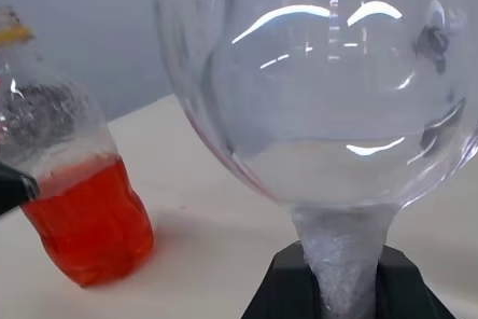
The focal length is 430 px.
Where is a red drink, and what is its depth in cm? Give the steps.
Position in the image: (93, 226)
Opposite edges: (65, 169), (116, 278)
Span in pixels = √((116 − 65)² + (278 − 169)²) = 120 px
True span ≈ 7.7 cm
Depth = focal length × true span ÷ span in pixels = 430 × 7.7 ÷ 120 = 27.6 cm
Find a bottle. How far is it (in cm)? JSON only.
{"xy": [40, 124], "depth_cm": 23.4}
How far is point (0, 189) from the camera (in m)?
0.13
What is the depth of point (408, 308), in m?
0.07
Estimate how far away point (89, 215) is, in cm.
25.9
